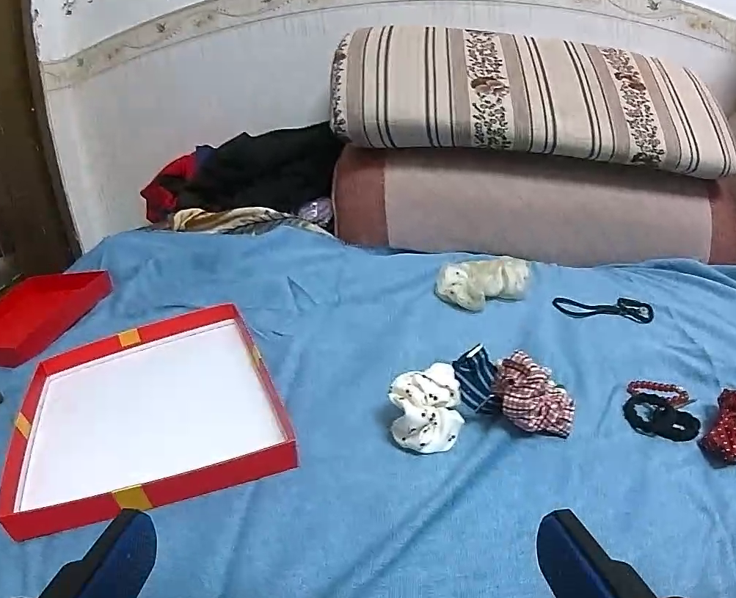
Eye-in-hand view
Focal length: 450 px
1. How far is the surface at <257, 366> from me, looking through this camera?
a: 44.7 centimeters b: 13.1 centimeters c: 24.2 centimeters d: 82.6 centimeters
a: 44.7 centimeters
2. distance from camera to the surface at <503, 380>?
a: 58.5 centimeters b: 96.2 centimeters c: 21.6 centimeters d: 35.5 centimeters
d: 35.5 centimeters
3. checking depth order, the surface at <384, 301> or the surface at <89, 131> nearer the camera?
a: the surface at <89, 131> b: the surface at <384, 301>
b: the surface at <384, 301>
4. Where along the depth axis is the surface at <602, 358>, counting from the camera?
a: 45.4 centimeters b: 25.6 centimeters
a: 45.4 centimeters
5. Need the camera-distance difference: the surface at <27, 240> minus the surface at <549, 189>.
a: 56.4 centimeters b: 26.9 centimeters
b: 26.9 centimeters
